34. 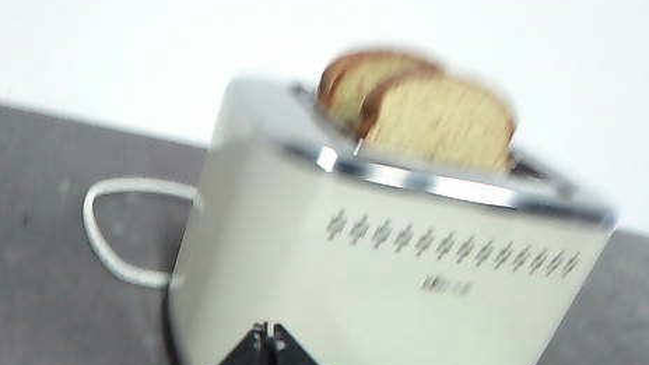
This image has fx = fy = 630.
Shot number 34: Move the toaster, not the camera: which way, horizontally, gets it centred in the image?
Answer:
Left.
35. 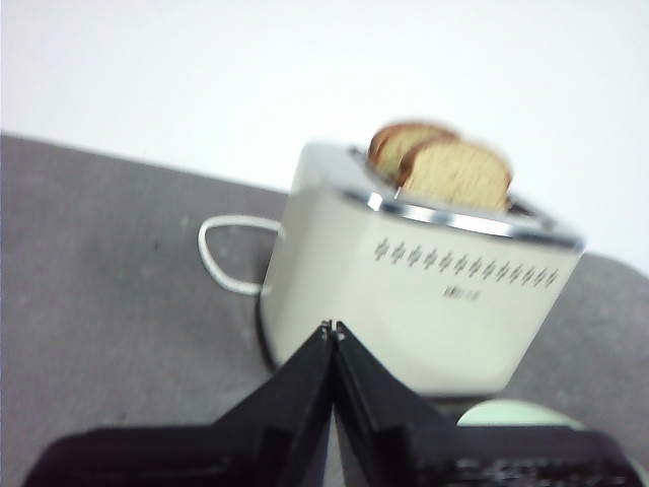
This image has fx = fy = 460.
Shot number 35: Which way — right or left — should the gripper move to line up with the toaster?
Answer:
Right.
